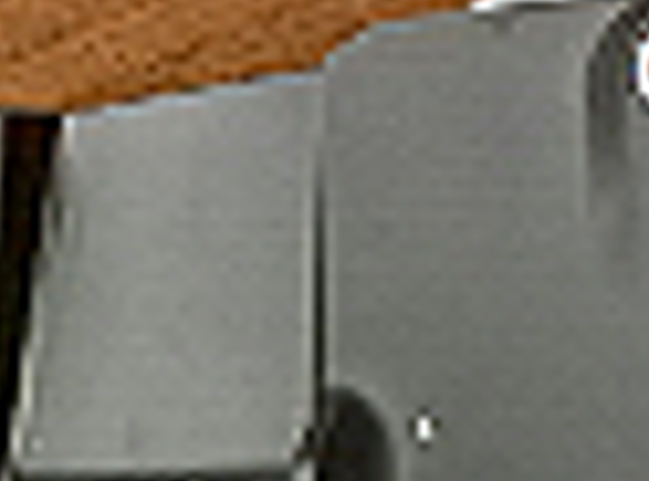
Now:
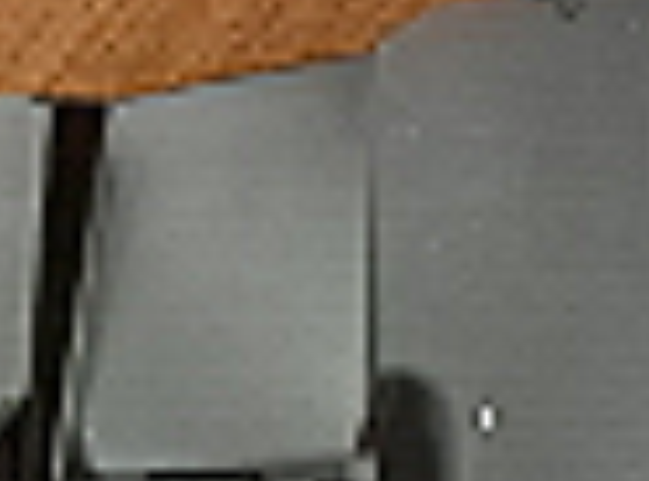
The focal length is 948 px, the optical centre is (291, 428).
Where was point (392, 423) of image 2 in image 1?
[330, 434]
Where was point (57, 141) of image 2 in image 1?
[8, 152]
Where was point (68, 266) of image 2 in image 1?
[18, 278]
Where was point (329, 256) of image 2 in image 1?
[275, 268]
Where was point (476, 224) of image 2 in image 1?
[415, 238]
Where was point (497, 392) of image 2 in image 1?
[434, 402]
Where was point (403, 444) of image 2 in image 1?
[340, 455]
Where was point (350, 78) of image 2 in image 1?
[299, 91]
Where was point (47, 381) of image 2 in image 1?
out of view
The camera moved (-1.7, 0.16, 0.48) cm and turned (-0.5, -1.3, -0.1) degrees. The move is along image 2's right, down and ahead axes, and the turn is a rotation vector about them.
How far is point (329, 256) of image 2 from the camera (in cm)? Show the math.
Match in image 1: (275, 268)
Lens distortion: small
Corrected for the turn = (275, 268) rotated by (0.5, 1.3, 0.1) degrees = (297, 259)
Parallax in x = 297 - 329 = -32 px
Pixels from centre = 297 - 291 = 6 px
Depth = (focal length × move right - pixels from centre × move ahead) / parallax = (948 × (-1.7) - 6 × 0.48) / (-32) = (-1611.6 - 2.88) / (-32) = -1614.48 / (-32) = 50.5 cm
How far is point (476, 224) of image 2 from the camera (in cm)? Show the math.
Match in image 1: (415, 238)
Lens distortion: small
Corrected for the turn = (415, 238) rotated by (0.5, 1.3, 0.1) degrees = (438, 229)
Parallax in x = 438 - 476 = -38 px
Pixels from centre = 438 - 291 = 147 px
Depth = (focal length × move right - pixels from centre × move ahead) / parallax = (948 × (-1.7) - 147 × 0.48) / (-38) = (-1611.6 - 70.56) / (-38) = -1682.16 / (-38) = 44.3 cm
